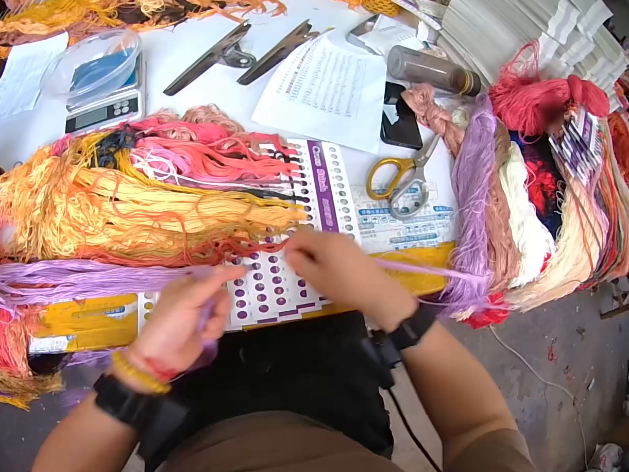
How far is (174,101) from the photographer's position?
48.0 centimetres

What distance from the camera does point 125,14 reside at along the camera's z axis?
21.14 inches

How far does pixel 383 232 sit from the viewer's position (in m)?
0.45

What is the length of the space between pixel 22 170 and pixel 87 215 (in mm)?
213

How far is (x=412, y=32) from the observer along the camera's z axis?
26.93 inches

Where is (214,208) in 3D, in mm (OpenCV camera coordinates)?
(-124, -35, 382)

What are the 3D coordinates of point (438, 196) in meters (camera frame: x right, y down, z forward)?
(0.214, -0.070, 0.511)

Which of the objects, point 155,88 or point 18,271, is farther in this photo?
point 155,88

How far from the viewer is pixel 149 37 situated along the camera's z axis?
0.56m

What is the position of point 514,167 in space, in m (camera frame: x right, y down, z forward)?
(0.373, -0.132, 0.490)

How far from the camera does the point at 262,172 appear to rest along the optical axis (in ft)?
1.42

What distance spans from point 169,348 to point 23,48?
93.7 centimetres

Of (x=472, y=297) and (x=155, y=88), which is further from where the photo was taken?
(x=155, y=88)

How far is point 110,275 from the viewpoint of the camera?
33.6 cm

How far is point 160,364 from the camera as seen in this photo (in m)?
0.24

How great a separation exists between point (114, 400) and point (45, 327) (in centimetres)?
21.4

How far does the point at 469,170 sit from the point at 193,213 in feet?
1.46

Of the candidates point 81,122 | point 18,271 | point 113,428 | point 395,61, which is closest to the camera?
point 113,428

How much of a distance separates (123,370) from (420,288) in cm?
37.4

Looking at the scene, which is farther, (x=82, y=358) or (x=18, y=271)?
(x=82, y=358)

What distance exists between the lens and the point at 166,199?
36.7 cm

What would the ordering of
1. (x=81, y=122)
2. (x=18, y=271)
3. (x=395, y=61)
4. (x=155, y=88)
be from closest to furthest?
(x=18, y=271), (x=81, y=122), (x=155, y=88), (x=395, y=61)

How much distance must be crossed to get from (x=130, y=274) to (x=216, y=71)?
0.41 meters
